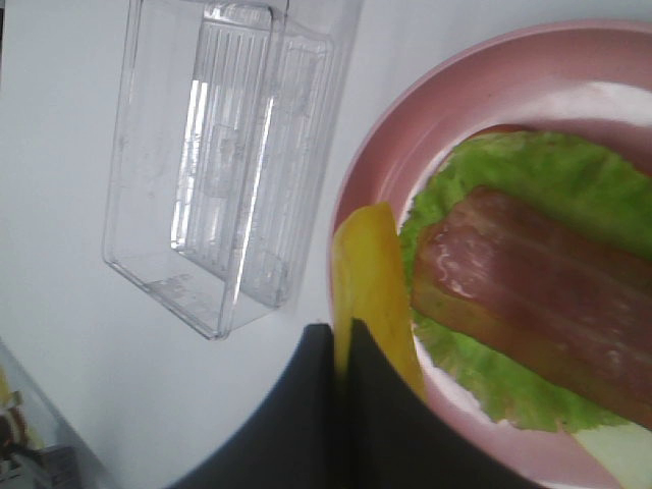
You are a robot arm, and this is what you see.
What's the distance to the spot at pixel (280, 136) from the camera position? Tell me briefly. 31.8 cm or so.
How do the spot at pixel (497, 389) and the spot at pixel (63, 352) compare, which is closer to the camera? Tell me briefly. Pretty sure it's the spot at pixel (497, 389).
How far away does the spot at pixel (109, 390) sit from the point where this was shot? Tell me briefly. Around 48.7 cm.
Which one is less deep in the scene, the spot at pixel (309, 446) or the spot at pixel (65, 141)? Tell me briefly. That would be the spot at pixel (309, 446).
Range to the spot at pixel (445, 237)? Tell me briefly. I'd say 21.8 cm.
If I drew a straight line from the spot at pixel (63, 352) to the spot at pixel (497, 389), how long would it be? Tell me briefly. Roughly 49.4 cm in a straight line.
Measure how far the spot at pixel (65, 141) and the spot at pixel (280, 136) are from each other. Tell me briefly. I get 30.9 cm.
